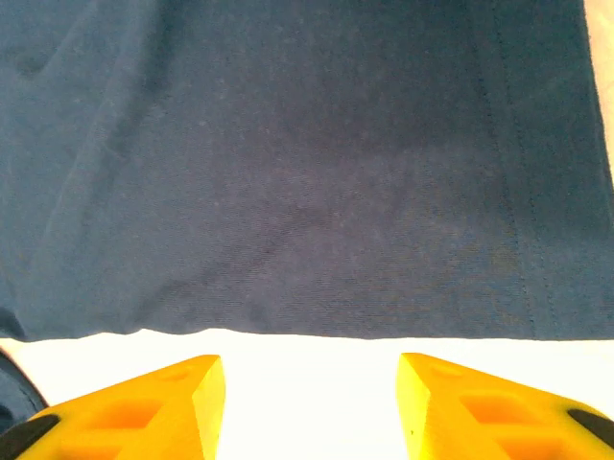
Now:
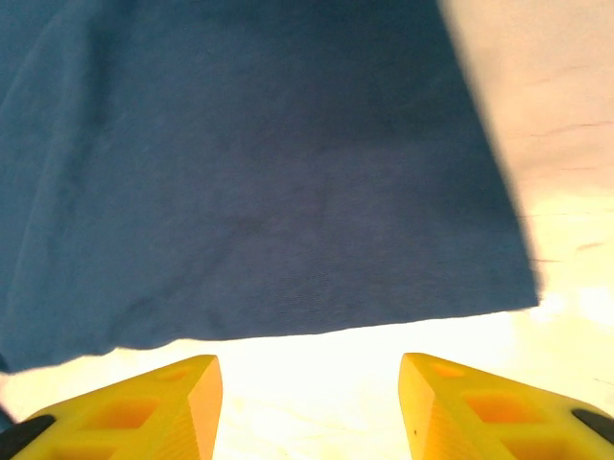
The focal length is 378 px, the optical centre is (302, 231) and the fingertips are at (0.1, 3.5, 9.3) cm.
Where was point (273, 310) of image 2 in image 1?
[314, 310]
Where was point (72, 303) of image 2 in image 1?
[100, 278]
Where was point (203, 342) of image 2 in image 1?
[241, 333]
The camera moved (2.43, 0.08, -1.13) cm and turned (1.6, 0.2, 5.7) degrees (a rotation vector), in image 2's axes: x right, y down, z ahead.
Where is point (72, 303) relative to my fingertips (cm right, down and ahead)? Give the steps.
Match in image 1: (100, 278)
Lens distortion: small
Without the rotation = (100, 278) rotated by (-1.6, -0.2, -5.7) degrees = (104, 309)
Shift in x = 104 − 72 = 32 px
Pixels from centre = 104 − 302 = -198 px
Depth = (focal length × move right − pixels from centre × move ahead) / shift = (378 × 2.43 − (-198) × (-1.13)) / 32 = (918.54 − 223.74) / 32 = 694.8 / 32 = 21.7 cm
Right of the camera ≈ -13.4 cm
Down from the camera ≈ 4.2 cm
Offset = (right, down, depth) − fingertips = (-13.4, 4.2, 21.7) − (0.1, 3.5, 9.3) = (-13.5, 0.7, 12.4) cm
Between the fingers? no
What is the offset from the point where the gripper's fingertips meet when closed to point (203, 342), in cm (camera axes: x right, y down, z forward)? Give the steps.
Match in image 1: (241, 333)
Lens distortion: small
Without the rotation = (241, 333) rotated by (-1.6, -0.2, -5.7) degrees = (250, 350)
Shift in x = 250 − 203 = 47 px
Pixels from centre = 250 − 302 = -52 px
Depth = (focal length × move right − pixels from centre × move ahead) / shift = (378 × 2.43 − (-52) × (-1.13)) / 47 = (918.54 − 58.76) / 47 = 859.78 / 47 = 18.3 cm
Right of the camera = (x − centre x) × depth / focal length = (203 − 302) × 18.3 / 378 = -4.8 cm
Down from the camera = (y − centre y) × depth / focal length = (342 − 231) × 18.3 / 378 = 5.4 cm
Offset = (right, down, depth) − fingertips = (-4.8, 5.4, 18.3) − (0.1, 3.5, 9.3) = (-4.9, 1.9, 9.0) cm
Between the fingers? no
